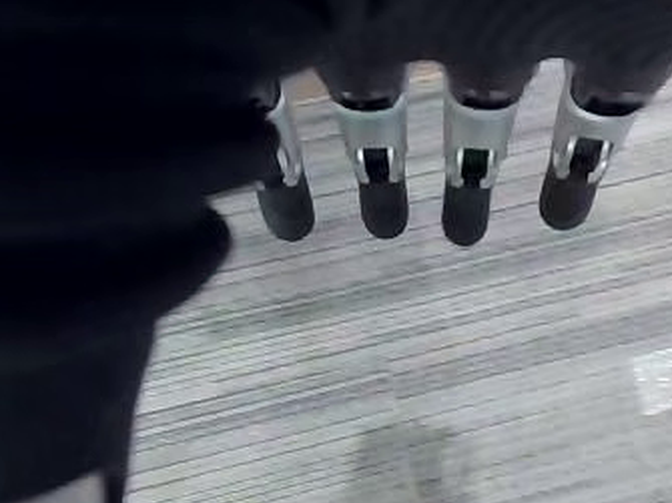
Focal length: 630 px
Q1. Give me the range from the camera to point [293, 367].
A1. 59.1 cm.

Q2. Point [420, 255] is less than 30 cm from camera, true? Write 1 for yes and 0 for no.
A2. 0

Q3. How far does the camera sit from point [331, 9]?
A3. 6.4 cm.

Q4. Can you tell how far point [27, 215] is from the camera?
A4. 7.1 cm.

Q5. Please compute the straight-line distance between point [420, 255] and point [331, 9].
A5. 58.5 cm.

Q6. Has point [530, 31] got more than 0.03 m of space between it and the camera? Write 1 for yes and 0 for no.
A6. 1

